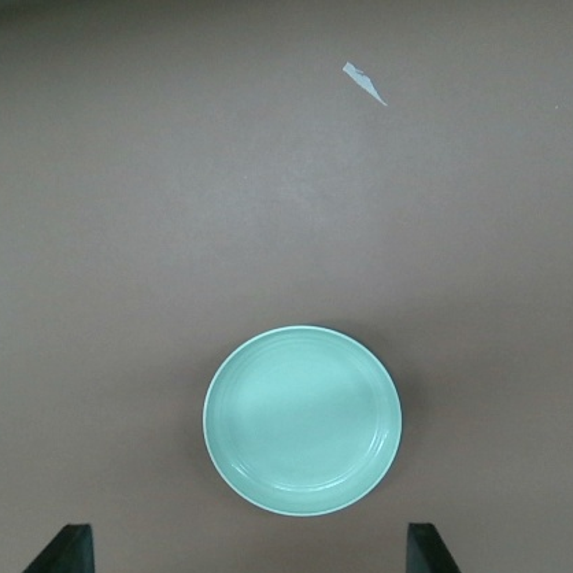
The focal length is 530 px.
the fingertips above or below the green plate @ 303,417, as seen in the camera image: Below.
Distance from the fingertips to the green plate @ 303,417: 38.7 cm.
